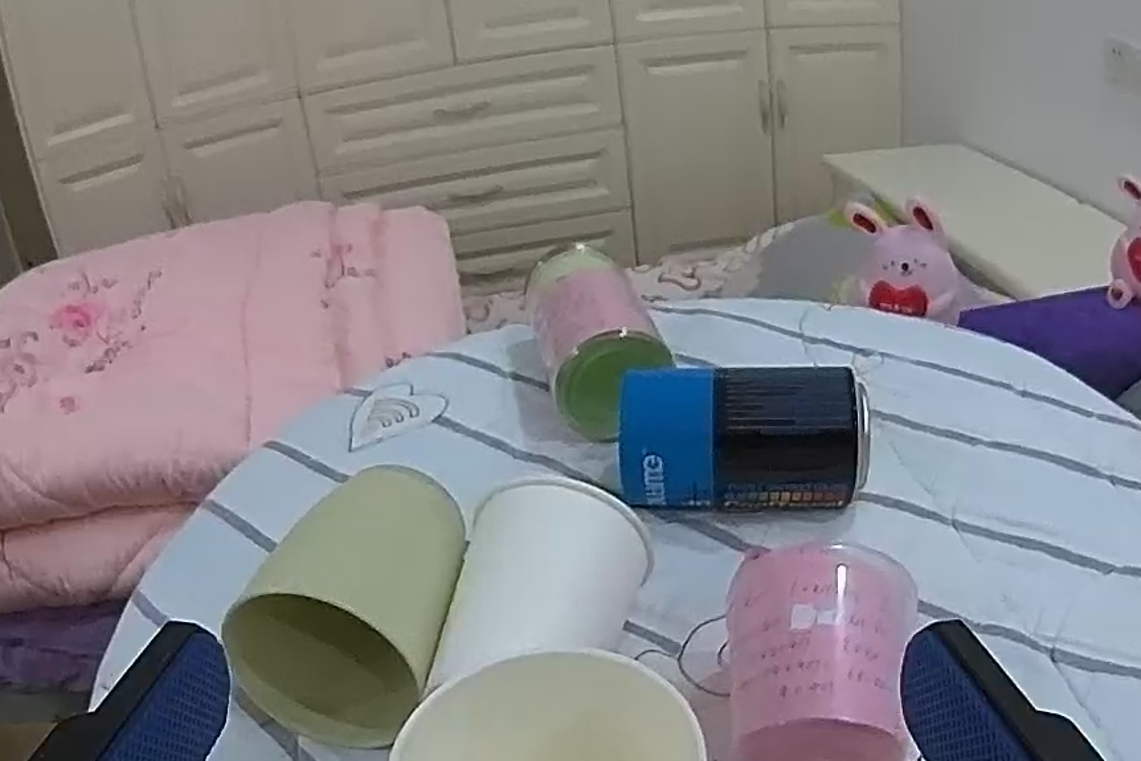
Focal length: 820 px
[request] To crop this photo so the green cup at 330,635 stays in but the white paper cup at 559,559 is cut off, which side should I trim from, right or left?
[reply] Right.
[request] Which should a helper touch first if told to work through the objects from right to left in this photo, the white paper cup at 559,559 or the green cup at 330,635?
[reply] The white paper cup.
